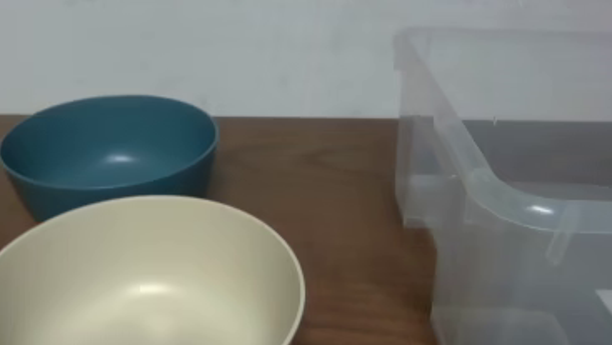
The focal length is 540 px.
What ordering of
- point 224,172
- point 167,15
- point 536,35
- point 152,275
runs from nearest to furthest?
point 152,275 < point 536,35 < point 224,172 < point 167,15

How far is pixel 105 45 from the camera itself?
0.57 m

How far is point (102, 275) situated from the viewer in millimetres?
324

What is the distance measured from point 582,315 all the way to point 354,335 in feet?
0.42

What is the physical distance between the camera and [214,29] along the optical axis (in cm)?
57.0

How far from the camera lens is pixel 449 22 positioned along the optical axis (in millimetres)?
589

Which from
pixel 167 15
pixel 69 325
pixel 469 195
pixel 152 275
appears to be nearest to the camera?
pixel 469 195

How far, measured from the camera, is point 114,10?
55.3 cm

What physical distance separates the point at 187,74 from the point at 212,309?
1.096 feet

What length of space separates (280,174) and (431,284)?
183 millimetres

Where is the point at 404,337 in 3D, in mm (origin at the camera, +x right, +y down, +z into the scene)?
(60, 102, 335)

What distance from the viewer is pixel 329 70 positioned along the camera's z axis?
0.60 metres

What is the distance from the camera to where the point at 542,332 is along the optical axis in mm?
259

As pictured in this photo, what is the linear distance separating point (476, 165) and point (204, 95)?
1.360 ft

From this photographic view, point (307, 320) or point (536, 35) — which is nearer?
point (307, 320)

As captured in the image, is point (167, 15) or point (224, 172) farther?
point (167, 15)

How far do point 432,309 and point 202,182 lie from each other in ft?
0.60

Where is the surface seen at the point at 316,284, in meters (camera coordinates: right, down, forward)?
(0.006, 0.077, 0.374)

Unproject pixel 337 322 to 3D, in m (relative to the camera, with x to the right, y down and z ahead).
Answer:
(0.019, 0.095, 0.342)

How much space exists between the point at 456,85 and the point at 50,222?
0.33m

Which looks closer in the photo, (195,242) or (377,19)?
(195,242)

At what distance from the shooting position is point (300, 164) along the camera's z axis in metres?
0.53

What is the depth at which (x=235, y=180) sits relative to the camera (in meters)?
0.49
